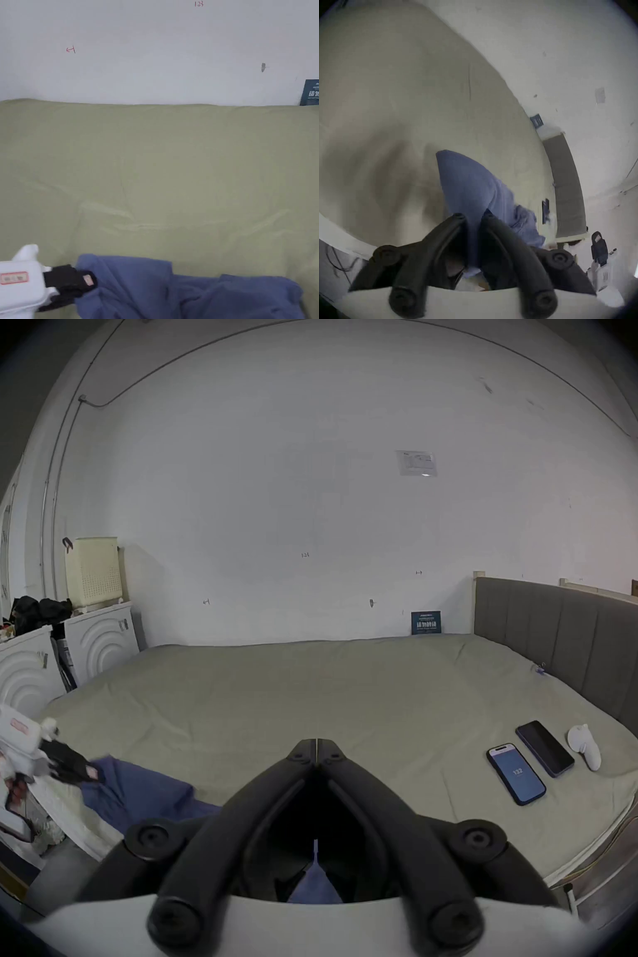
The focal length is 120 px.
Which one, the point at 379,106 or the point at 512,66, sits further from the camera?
the point at 512,66

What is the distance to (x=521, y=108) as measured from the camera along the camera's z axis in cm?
102.4

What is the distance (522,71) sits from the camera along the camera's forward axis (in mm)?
814

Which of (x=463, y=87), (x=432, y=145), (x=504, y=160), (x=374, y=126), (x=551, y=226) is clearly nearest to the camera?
(x=374, y=126)

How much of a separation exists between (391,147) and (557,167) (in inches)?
51.94

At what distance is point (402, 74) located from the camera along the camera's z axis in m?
0.15

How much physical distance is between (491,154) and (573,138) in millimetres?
1670

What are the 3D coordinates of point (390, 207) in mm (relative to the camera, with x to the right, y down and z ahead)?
(-107, 59, 109)

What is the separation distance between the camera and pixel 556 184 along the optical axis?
0.97 meters

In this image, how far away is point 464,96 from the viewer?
0.954 feet

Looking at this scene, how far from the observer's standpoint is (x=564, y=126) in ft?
3.92

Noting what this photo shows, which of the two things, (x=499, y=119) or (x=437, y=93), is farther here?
(x=499, y=119)

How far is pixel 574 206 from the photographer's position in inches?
29.86

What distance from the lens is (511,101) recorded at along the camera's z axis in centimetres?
74.8

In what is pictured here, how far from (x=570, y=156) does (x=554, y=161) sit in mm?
200

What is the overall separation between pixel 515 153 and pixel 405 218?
17.14 inches

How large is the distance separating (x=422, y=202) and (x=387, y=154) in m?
0.08

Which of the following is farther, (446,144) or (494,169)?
(494,169)

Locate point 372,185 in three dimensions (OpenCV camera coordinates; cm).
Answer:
(-12.4, 3.1, 9.9)

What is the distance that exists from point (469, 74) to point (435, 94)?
0.793 ft

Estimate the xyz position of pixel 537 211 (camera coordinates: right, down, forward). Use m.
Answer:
(0.311, 0.272, 0.534)

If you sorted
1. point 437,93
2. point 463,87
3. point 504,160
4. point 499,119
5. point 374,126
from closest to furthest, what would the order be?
point 374,126 → point 437,93 → point 463,87 → point 504,160 → point 499,119

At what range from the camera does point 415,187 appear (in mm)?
143
